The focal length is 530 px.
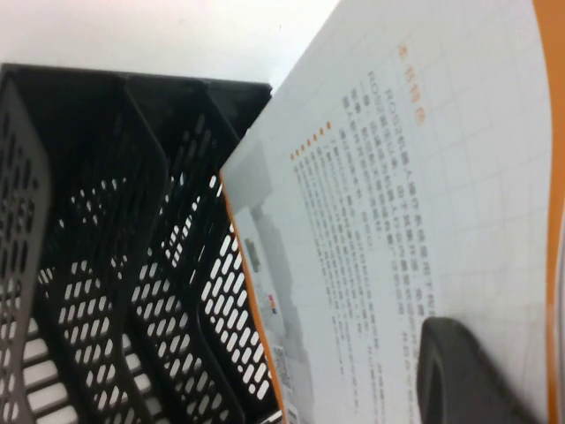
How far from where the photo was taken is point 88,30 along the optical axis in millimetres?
401

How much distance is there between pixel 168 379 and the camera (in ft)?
1.877
